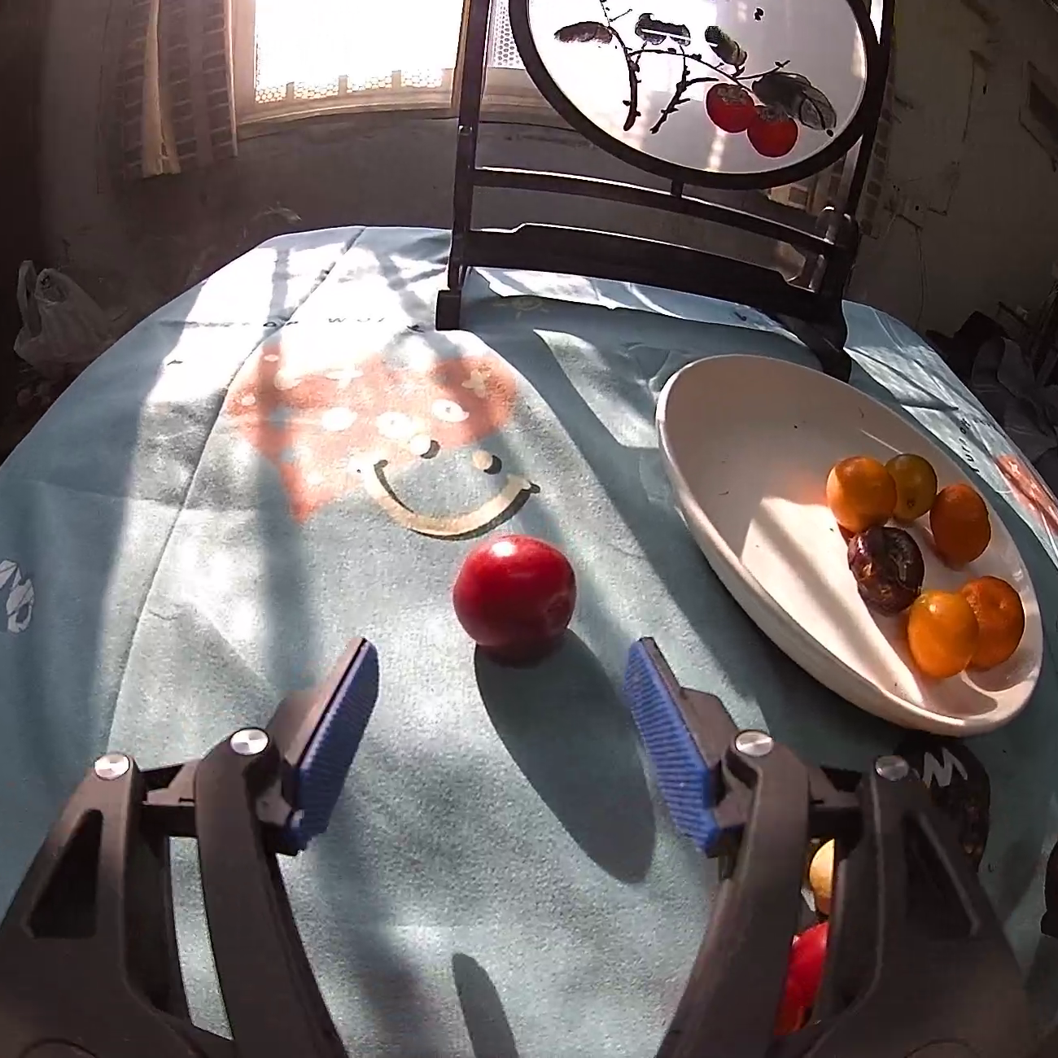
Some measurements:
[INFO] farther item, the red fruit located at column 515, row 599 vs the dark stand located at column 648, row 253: the dark stand
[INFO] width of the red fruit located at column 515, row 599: 3.9 cm
